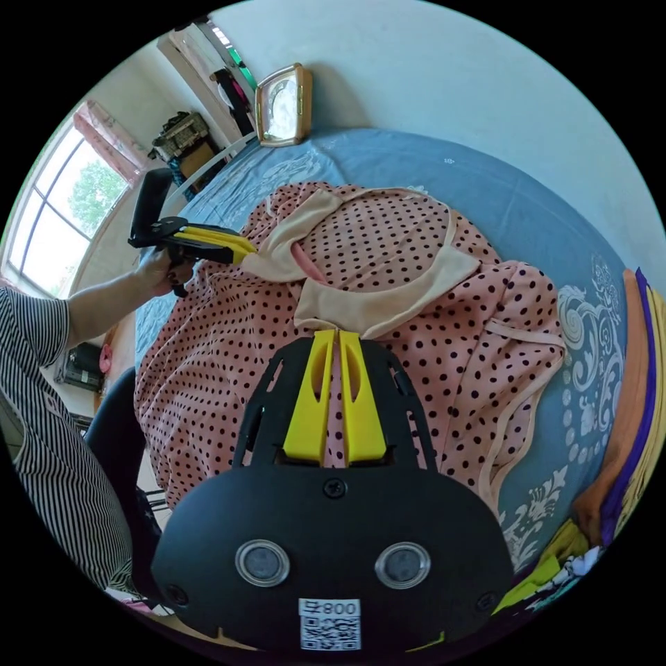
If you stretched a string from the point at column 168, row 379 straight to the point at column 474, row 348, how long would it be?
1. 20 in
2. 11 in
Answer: 1.
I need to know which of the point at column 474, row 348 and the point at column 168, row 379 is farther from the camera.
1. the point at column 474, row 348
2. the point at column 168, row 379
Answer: 2.
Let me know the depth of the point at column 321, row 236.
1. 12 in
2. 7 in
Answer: 1.
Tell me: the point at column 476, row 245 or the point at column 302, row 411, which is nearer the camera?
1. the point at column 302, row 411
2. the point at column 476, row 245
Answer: 1.
